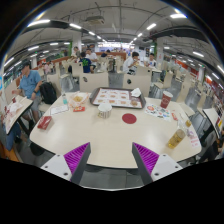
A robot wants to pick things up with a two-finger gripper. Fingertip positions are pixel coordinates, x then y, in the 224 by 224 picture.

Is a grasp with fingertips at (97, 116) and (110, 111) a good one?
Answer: No

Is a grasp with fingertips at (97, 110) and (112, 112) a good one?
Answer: Yes

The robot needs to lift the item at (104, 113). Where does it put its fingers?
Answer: [[97, 112], [112, 111]]

